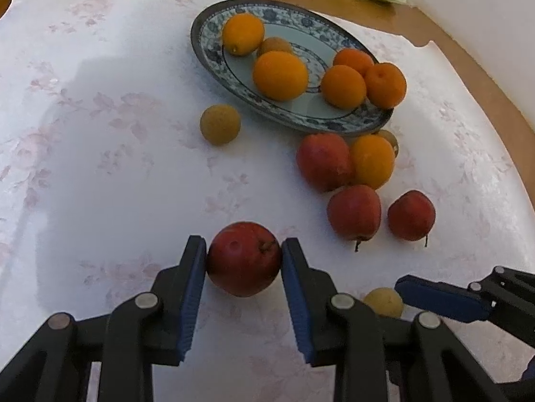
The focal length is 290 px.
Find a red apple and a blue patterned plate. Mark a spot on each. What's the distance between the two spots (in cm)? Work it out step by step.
Red apple: pixel (244, 258), depth ≈ 10.9 cm
Blue patterned plate: pixel (215, 53), depth ≈ 20.8 cm
Gap in the image plane ≈ 12.3 cm
Depth gap = 20.8 - 10.9 = 9.9 cm
Straight-line distance = sqrt(gap in the image plane^2 + depth gap^2) = sqrt(12.3^2 + 9.9^2) = 15.8 cm
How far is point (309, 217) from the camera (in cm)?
16.2
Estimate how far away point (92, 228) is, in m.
0.129
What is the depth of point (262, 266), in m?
0.110
